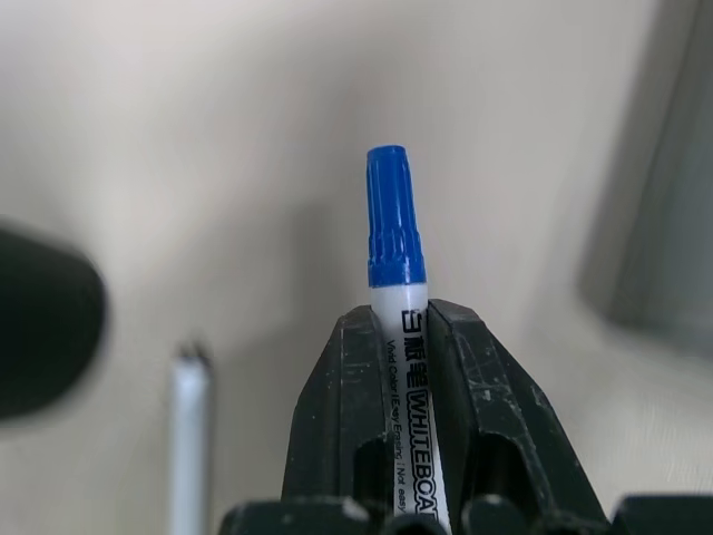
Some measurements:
The depth of pixel (x=674, y=488) is 10 cm.
Relative to the camera, pixel (x=384, y=214) sits at a depth of 10 cm.
The image puts pixel (x=130, y=266) at a depth of 14 cm.
Pixel (x=280, y=234) lies at a distance from pixel (x=130, y=266) of about 5 cm.
From where the picture was taken, pixel (x=71, y=231) is about 14 cm away.
In the depth comparison of pixel (x=208, y=466) and pixel (x=331, y=406), the closer one is pixel (x=331, y=406).
The distance separating pixel (x=384, y=214) and pixel (x=674, y=488) is roughly 9 cm.
